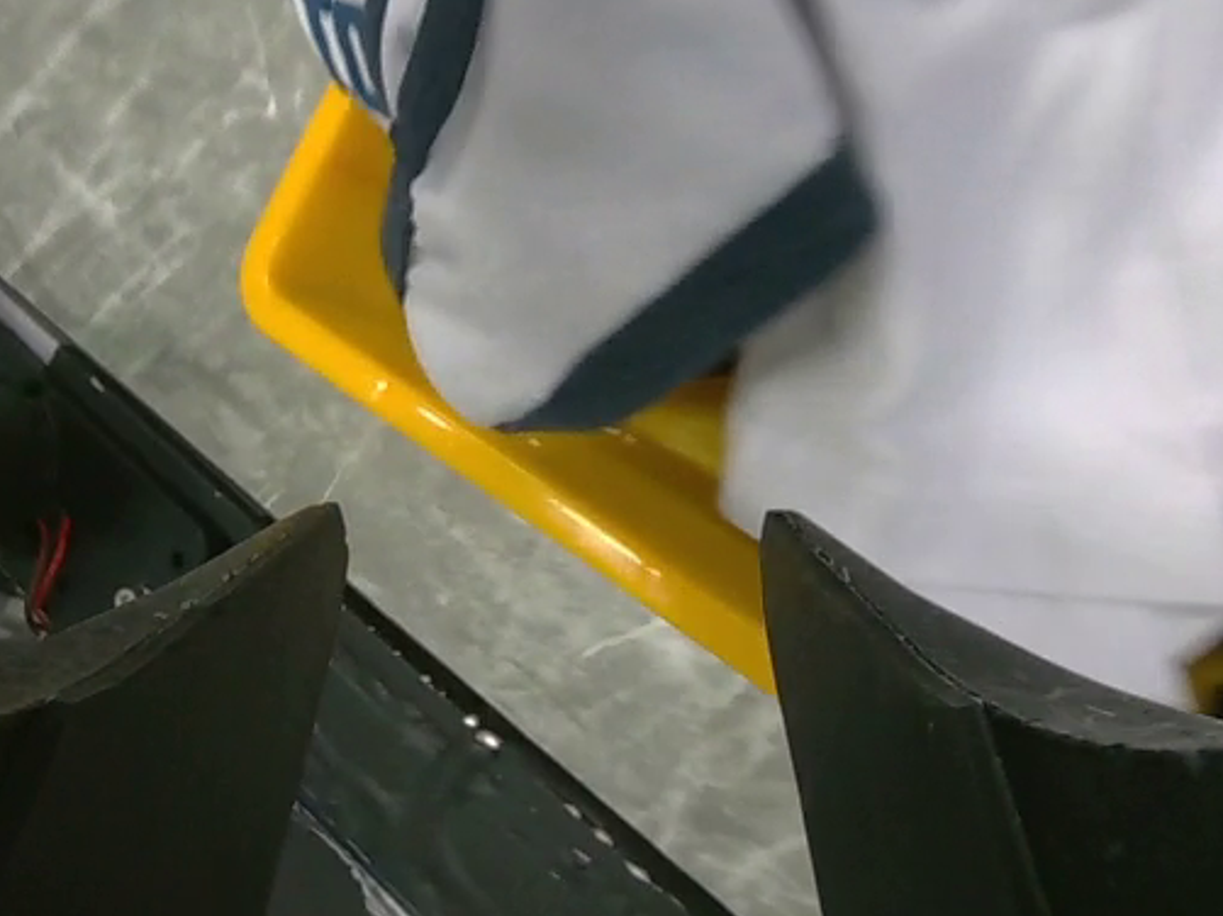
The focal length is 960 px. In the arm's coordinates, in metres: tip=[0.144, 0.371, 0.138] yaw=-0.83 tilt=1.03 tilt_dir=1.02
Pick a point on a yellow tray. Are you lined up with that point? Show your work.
Yellow tray: pixel (624, 495)
Where the gripper would land if it went straight down: (714, 525)
Offset right in the picture ≈ -0.020 m
Offset up in the picture ≈ 0.006 m
Picture right, in the arm's axes = (cos(yaw), sin(yaw)) = (cos(-0.83), sin(-0.83)) = (0.675, -0.738)
Picture up, in the arm's axes = (-sin(yaw), cos(yaw)) = (0.738, 0.675)
Move = offset right × picture right + offset up × picture up = -0.020 × (0.675, -0.738) + 0.006 × (0.738, 0.675) = (-0.009, 0.019) m
New position = tip + move = (0.144, 0.371) + (-0.009, 0.019) = (0.135, 0.390) m
Length of the move = √((-0.009)² + 0.019²) = 0.021 m
Lined up (within 0.02 m)? 0.021 ≥ 0.02, so no
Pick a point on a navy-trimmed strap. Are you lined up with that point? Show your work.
Navy-trimmed strap: pixel (783, 257)
Where the gripper would land if it went straight down: (714, 525)
Offset right in the picture ≈ 0.030 m
Offset up in the picture ≈ 0.049 m
Picture right, in the arm's axes = (cos(yaw), sin(yaw)) = (cos(-0.83), sin(-0.83)) = (0.675, -0.738)
Picture up, in the arm's axes = (-sin(yaw), cos(yaw)) = (0.738, 0.675)
Move = offset right × picture right + offset up × picture up = 0.030 × (0.675, -0.738) + 0.049 × (0.738, 0.675) = (0.056, 0.011) m
New position = tip + move = (0.144, 0.371) + (0.056, 0.011) = (0.200, 0.382) m
Length of the move = √(0.056² + 0.011²) = 0.057 m
Lined up (within 0.02 m)? 0.057 ≥ 0.02, so no
